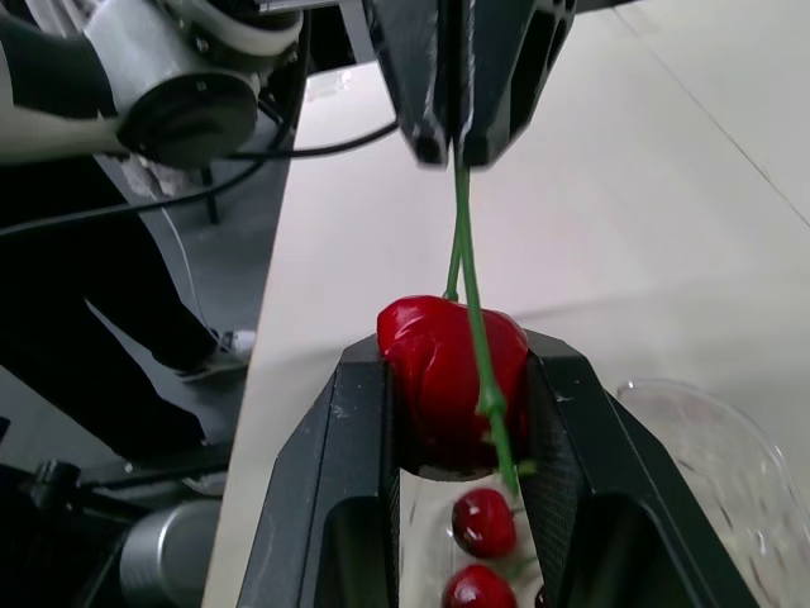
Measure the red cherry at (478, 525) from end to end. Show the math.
Real span ≈ 2.9 cm
Opposite edges: (453, 532), (512, 517)
Span in the image = √((512 − 453)² + (532 − 517)²) = 61 px
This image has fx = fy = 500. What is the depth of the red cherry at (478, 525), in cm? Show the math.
Depth = focal length × real span ÷ span in the image = 500 × 2.9 ÷ 61 = 23.8 cm
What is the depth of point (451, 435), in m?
0.075
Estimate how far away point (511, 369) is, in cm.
7.7
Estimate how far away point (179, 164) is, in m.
0.257
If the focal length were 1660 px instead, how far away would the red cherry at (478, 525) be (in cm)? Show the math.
Depth = focal length × real span ÷ span in the image = 1660 × 2.9 ÷ 61 = 78.9 cm
